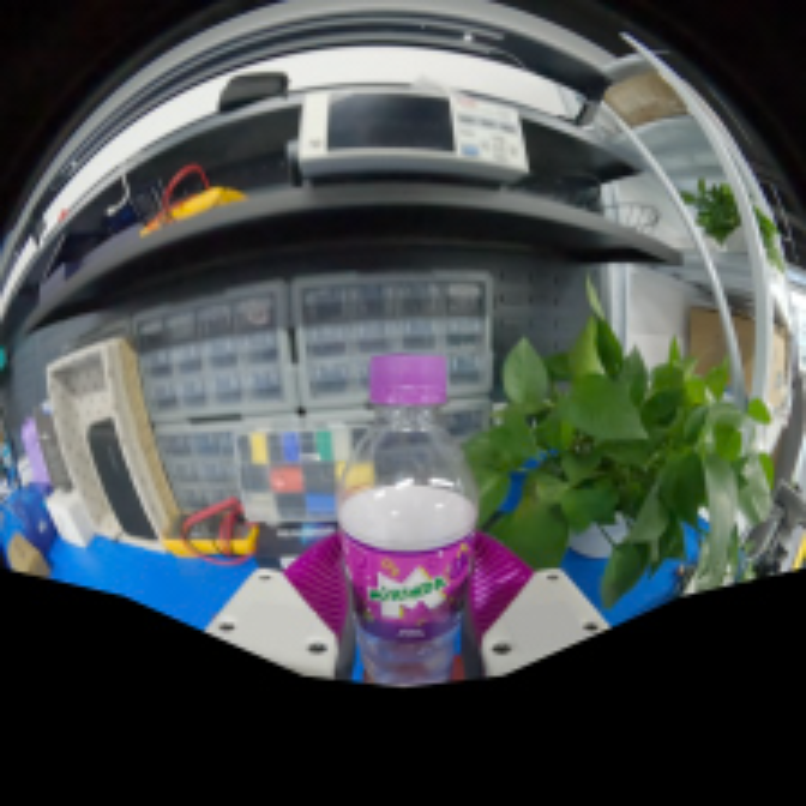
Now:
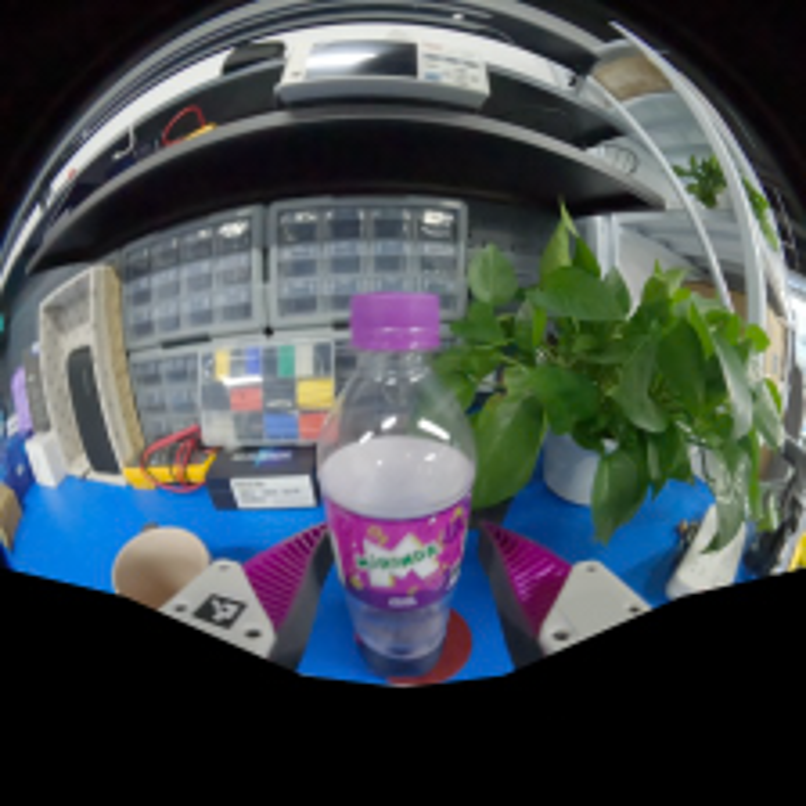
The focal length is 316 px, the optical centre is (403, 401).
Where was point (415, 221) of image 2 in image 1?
[443, 297]
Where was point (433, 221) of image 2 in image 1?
[460, 296]
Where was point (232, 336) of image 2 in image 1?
[264, 416]
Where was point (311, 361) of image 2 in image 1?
[348, 445]
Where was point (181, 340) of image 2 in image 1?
[210, 417]
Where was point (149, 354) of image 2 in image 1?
[176, 428]
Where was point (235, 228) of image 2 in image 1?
[257, 305]
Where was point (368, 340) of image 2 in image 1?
moved
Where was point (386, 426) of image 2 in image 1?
moved
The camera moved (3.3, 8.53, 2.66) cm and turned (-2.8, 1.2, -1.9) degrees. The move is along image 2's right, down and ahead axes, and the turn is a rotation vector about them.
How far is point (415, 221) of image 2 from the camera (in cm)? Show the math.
In image 1: (443, 297)
Lens distortion: too large to triangulate
Depth ~ 37.9 cm
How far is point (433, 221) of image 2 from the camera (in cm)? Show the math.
In image 1: (460, 296)
Lens distortion: too large to triangulate
Depth ~ 38.3 cm
